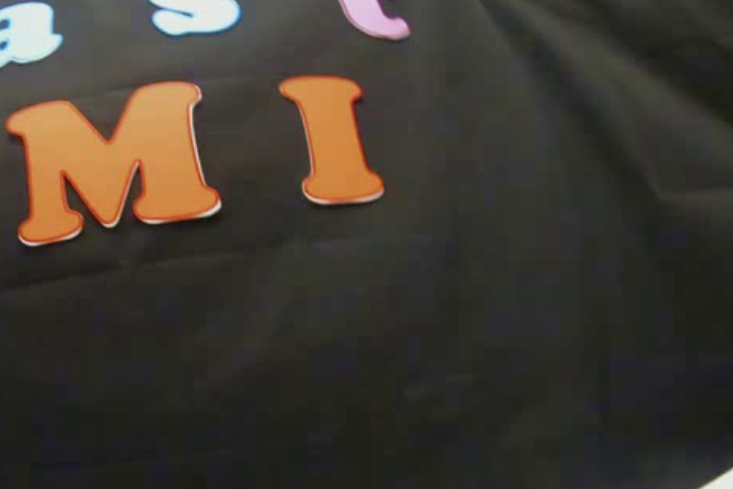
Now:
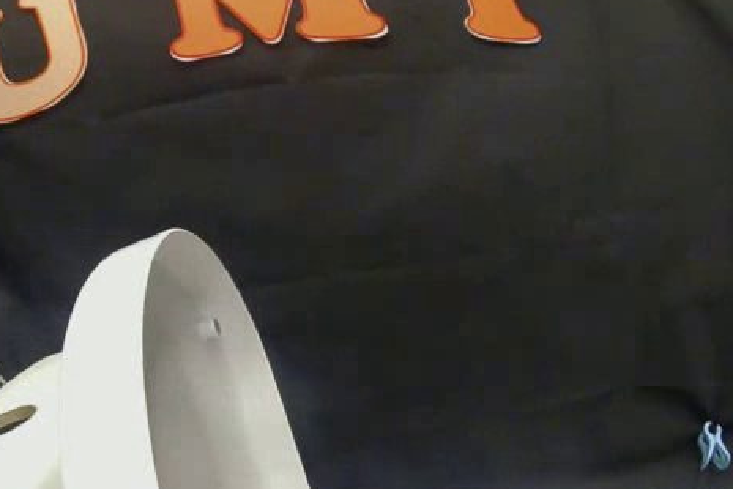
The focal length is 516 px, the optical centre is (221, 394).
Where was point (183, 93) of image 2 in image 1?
[33, 275]
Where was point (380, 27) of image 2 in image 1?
[214, 202]
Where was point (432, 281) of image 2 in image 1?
[255, 456]
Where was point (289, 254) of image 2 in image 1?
[118, 433]
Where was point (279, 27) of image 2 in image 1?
[118, 208]
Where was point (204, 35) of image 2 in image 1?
[49, 217]
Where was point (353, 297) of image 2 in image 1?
[179, 472]
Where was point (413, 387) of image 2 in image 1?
out of view
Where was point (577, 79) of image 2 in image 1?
[421, 234]
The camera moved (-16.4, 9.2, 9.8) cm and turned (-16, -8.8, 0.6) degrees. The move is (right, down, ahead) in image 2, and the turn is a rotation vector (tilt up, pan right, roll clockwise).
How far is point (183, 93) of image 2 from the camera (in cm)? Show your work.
Same point in image 1: (33, 275)
Lens distortion: too large to triangulate
Depth ~ 73.8 cm
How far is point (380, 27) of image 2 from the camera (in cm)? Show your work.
Same point in image 1: (214, 202)
Lens distortion: too large to triangulate
Depth ~ 63.2 cm
